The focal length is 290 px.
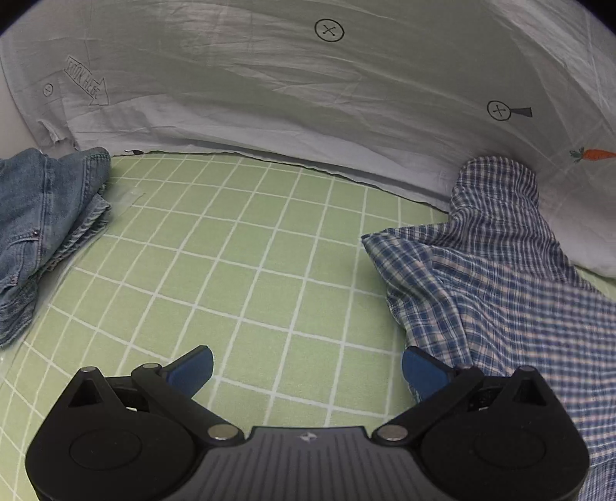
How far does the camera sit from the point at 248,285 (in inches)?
8.88

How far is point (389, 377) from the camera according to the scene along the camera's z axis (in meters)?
0.189

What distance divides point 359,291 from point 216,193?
0.183 meters

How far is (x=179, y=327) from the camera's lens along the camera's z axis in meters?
0.199

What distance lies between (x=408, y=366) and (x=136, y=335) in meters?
0.192

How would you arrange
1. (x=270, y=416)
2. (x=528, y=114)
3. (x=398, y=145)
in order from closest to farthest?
(x=270, y=416) → (x=528, y=114) → (x=398, y=145)

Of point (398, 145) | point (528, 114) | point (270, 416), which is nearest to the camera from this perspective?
point (270, 416)

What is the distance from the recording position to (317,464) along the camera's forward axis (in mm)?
50

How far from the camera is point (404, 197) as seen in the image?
30.6cm

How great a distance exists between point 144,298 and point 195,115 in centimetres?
25.7

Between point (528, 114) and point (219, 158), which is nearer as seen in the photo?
point (528, 114)

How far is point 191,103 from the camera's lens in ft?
0.999

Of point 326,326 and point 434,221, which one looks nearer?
point 326,326

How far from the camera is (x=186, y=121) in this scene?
0.321m

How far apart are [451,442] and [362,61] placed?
0.310 m

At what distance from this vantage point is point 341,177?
318 millimetres

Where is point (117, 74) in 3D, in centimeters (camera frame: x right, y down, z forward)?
(-28.2, -30.3, 27.2)

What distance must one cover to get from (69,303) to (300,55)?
1.100 feet

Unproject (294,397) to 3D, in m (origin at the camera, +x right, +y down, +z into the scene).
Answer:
(-0.008, 0.078, 0.178)

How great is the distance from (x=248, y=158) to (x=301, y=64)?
136 millimetres

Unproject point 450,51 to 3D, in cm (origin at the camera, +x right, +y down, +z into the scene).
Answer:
(13.3, -21.1, 17.8)

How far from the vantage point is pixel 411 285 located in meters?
0.194
